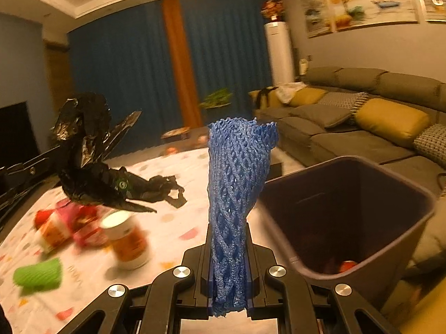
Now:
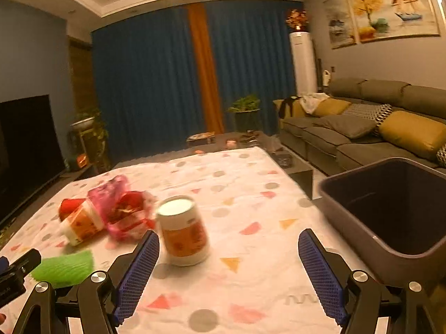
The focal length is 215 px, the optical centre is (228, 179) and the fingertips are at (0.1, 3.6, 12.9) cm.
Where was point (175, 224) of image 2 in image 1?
[115, 234]
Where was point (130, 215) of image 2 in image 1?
[87, 224]
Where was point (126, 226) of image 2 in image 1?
[85, 234]
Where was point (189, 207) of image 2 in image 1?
[125, 219]
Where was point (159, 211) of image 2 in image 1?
[102, 223]
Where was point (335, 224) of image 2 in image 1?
[269, 232]
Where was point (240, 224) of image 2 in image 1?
[182, 229]
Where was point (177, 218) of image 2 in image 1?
[115, 229]
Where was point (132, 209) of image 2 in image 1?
[88, 219]
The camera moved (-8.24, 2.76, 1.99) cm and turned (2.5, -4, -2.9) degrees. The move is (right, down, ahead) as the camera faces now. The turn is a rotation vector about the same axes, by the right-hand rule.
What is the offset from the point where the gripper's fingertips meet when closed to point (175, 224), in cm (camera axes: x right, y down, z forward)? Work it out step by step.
Same point in image 1: (115, 234)
Lens distortion: too large to triangulate
Depth by eye ≈ 25.6 cm
Right of the camera ≈ -6.5 cm
Down from the camera ≈ 5.6 cm
From the fingertips = (right, down, depth) − fingertips = (-6.5, 5.6, 25.6) − (0.1, 3.6, 12.9) = (-6.6, 2.0, 12.7) cm
Between the fingers? no
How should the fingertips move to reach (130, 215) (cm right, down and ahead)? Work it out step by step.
Same point in image 1: (87, 224)
Lens distortion: too large to triangulate
Depth by eye ≈ 32.7 cm
Right of the camera ≈ -16.2 cm
Down from the camera ≈ 6.0 cm
From the fingertips = (right, down, depth) − fingertips = (-16.2, 6.0, 32.7) − (0.1, 3.6, 12.9) = (-16.3, 2.4, 19.8) cm
Between the fingers? no
